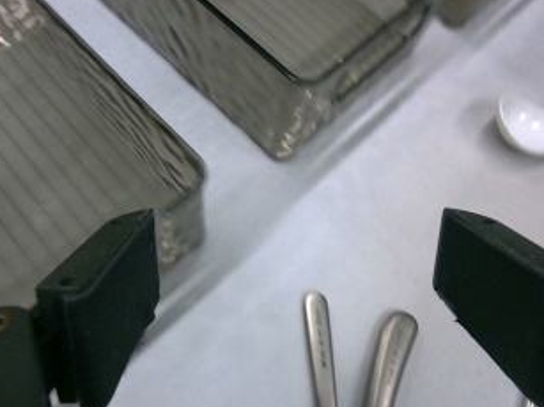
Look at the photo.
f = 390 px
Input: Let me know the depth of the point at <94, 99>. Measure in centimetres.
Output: Its depth is about 21.8 cm.
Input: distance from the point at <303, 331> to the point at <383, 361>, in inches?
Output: Best guess: 1.7 in.
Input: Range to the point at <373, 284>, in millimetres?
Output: Roughly 218 mm from the viewpoint.
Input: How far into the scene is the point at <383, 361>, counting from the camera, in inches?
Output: About 7.9 in.
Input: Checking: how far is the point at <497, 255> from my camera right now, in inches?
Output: Roughly 3.1 in from the viewpoint.
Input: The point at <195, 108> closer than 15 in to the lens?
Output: yes
